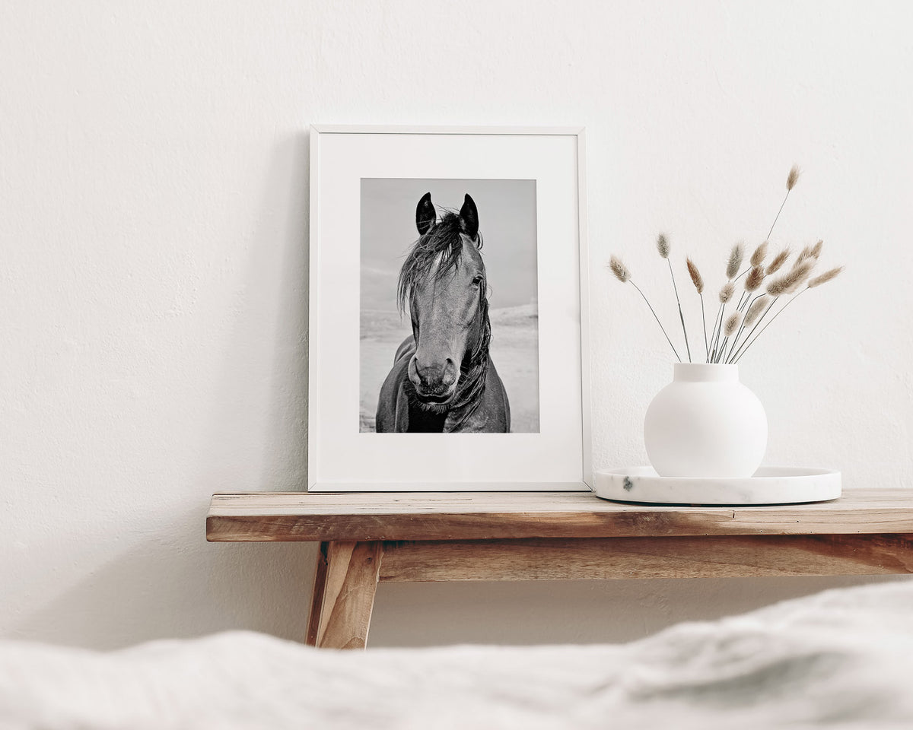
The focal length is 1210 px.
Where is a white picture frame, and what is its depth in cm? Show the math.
Pixel: (343, 322)
Opposite edges: (444, 128), (453, 489)
Apparent size = sqrt((453 - 444)**2 + (489 - 128)**2) = 361 px
True size ~ 44.4 cm
Distance from the camera = focal length * true size / apparent size = 1210 * 44.4 / 361 = 148.8 cm
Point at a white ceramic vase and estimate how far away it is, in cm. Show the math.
Pixel: (706, 424)
Opposite edges: (644, 420), (766, 430)
Apparent size = sqrt((766 - 644)**2 + (430 - 420)**2) = 122 px
True size ~ 13.8 cm
Distance from the camera = focal length * true size / apparent size = 1210 * 13.8 / 122 = 136.9 cm
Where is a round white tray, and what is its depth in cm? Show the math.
Pixel: (720, 488)
Opposite edges: (595, 487), (840, 487)
Apparent size = 840 - 595 = 245 px
True size ~ 26.5 cm
Distance from the camera = focal length * true size / apparent size = 1210 * 26.5 / 245 = 130.9 cm
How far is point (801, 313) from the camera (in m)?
1.540
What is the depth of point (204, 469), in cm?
147.1
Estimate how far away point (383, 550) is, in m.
1.267
